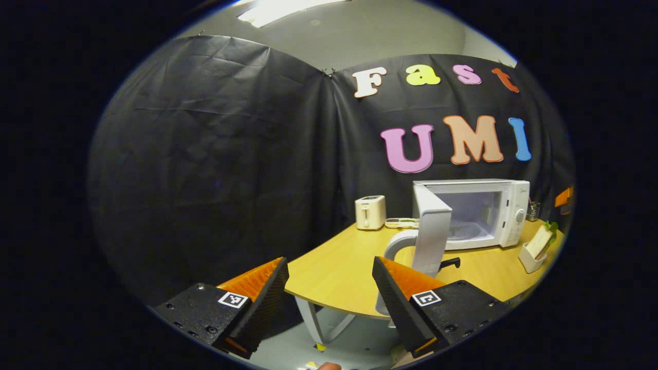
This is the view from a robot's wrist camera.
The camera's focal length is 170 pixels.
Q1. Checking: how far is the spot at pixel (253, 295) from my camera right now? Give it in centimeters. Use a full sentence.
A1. The camera is separated from the spot at pixel (253, 295) by 7.2 cm.

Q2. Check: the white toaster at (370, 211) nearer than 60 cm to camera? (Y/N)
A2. N.

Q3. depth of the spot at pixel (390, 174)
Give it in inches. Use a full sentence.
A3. Measured from the camera, the spot at pixel (390, 174) is 34.6 in away.

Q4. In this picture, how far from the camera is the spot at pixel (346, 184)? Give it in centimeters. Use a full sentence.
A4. The camera is separated from the spot at pixel (346, 184) by 104.6 cm.

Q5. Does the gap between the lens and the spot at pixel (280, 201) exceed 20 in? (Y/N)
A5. Y.

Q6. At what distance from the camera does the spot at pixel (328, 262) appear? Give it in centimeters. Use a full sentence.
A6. Relative to the camera, the spot at pixel (328, 262) sits at a depth of 45.3 cm.

